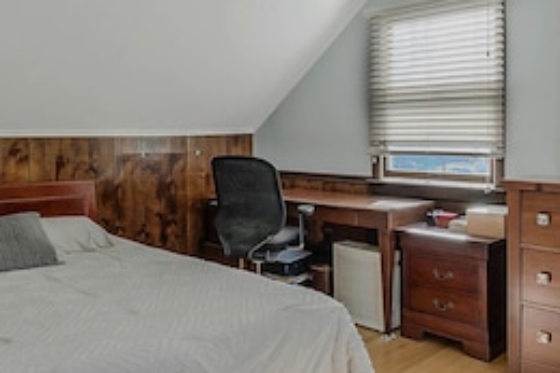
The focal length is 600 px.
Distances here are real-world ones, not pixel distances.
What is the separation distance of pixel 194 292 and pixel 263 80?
7.75 feet

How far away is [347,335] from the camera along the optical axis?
247cm

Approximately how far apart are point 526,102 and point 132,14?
7.53 ft

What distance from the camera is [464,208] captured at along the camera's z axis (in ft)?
12.4

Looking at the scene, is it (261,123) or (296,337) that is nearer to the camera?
(296,337)

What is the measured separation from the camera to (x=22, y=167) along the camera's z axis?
376 cm

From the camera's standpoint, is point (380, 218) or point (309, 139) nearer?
point (380, 218)

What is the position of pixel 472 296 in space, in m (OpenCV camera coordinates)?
(1.04, 0.59, 3.34)

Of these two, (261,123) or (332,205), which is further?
(261,123)

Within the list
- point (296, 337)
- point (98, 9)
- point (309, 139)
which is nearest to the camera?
point (296, 337)

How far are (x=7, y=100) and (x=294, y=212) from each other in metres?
1.99

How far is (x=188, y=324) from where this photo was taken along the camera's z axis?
6.94 ft

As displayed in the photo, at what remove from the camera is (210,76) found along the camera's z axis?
413 centimetres

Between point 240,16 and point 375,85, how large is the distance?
108cm

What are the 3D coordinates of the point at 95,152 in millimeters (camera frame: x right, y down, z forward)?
(-1282, -249, 4096)

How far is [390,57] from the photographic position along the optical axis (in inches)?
160

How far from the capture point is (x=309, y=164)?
15.4 feet

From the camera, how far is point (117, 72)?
367cm

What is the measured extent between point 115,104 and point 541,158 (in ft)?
8.68

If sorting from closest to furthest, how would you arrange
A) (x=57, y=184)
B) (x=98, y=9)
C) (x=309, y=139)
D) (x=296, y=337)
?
1. (x=296, y=337)
2. (x=98, y=9)
3. (x=57, y=184)
4. (x=309, y=139)

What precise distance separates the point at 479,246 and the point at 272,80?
203 centimetres

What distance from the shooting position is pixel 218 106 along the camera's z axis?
4518 millimetres

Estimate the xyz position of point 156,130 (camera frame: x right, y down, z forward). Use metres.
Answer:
(-0.92, -0.43, 4.38)
